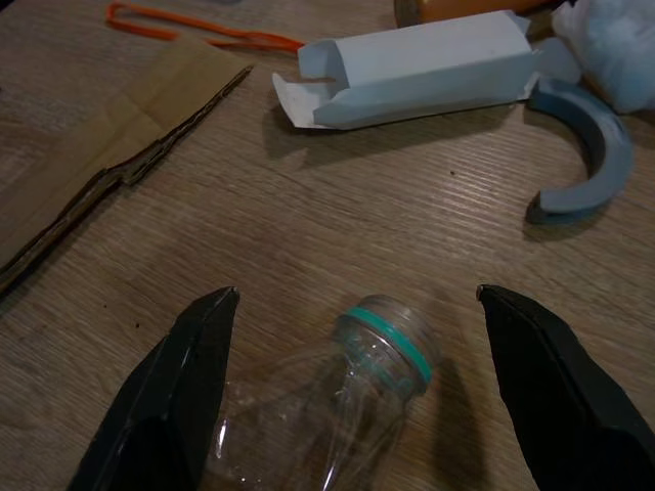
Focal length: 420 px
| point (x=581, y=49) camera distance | 0.150 metres |
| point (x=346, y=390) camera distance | 0.096 metres |
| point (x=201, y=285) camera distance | 0.136 metres |
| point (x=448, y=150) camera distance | 0.154 metres |
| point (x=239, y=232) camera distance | 0.145 metres |
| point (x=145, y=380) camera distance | 0.070 metres |
